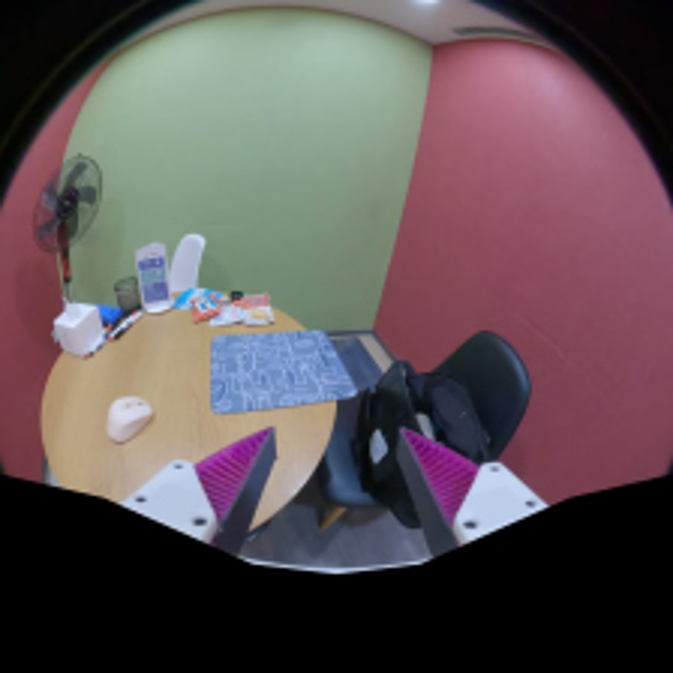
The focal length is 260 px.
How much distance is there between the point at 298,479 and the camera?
365mm

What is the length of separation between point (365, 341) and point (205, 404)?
1703 mm

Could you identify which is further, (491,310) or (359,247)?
(359,247)

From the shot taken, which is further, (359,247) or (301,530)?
(359,247)

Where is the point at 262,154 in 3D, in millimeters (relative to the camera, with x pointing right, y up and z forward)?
(-400, 978, 1130)

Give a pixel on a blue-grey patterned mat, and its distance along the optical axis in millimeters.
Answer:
(280, 371), 563 millimeters

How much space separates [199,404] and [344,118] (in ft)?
5.169

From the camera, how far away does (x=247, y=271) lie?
151.5 centimetres

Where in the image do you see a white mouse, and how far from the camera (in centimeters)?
(127, 419), 32.5 centimeters

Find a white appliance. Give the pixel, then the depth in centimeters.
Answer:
(154, 277), 61.3 centimeters

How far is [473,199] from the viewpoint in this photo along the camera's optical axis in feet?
3.567

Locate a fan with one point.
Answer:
(67, 205)

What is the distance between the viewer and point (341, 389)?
1.803 ft

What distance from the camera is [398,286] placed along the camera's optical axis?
178.0cm

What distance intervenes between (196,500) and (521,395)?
2.515ft

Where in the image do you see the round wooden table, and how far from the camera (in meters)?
(151, 377), 0.464 meters

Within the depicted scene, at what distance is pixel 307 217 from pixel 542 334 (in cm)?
138.6

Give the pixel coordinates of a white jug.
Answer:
(187,268)

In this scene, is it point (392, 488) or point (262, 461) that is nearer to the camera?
point (262, 461)

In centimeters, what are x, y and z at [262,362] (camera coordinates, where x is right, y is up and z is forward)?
(-16.7, -5.9, 57.6)

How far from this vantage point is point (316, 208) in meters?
1.437

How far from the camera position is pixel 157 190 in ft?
3.289

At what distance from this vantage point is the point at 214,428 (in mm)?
410
